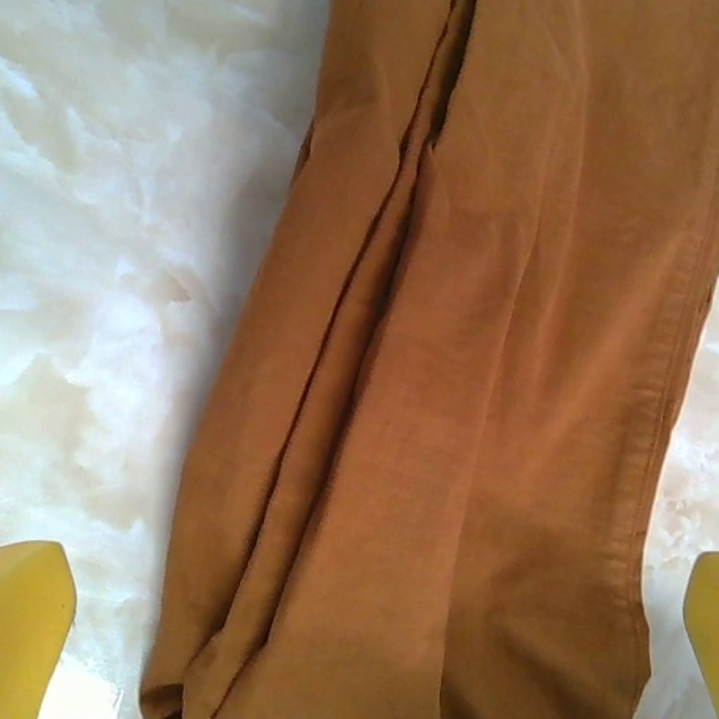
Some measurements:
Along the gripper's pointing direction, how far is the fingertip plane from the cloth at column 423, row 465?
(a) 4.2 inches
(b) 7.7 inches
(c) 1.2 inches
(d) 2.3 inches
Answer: (a) 4.2 inches
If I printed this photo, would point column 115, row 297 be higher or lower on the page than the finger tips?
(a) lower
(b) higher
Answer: (b) higher
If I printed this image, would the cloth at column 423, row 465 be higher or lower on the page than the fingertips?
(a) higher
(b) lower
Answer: (a) higher
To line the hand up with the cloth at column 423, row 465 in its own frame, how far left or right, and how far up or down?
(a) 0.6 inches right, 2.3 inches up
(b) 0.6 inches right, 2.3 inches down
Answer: (b) 0.6 inches right, 2.3 inches down
